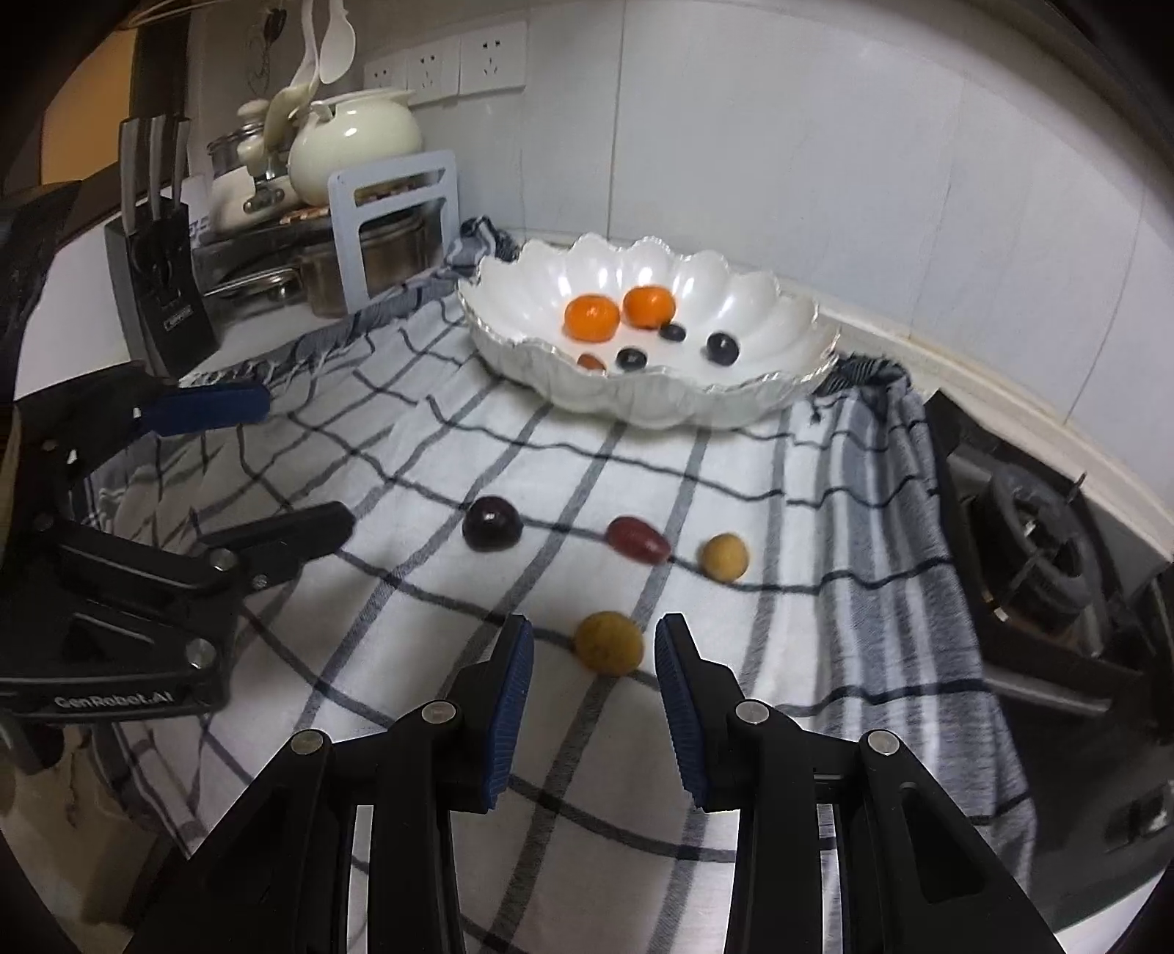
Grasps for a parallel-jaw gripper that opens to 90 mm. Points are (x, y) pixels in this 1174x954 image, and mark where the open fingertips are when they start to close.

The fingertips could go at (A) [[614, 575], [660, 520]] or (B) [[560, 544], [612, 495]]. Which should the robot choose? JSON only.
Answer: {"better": "A", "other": "misses"}

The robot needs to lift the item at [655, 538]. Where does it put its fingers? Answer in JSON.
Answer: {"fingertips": [[619, 572], [654, 520]]}

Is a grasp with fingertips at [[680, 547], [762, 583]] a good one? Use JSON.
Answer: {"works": true}

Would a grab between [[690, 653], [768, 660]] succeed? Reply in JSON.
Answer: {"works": false, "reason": "misses"}

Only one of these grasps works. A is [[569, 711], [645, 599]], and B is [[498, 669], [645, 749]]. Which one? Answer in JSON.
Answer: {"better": "A", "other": "misses"}

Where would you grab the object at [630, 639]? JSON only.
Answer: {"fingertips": [[582, 696], [632, 610]]}

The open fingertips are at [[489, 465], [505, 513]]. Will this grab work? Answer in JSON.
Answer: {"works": false, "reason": "finger_hits_object"}

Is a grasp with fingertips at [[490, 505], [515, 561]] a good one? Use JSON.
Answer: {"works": true}

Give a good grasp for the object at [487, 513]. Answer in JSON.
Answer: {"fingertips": [[503, 494], [512, 577]]}

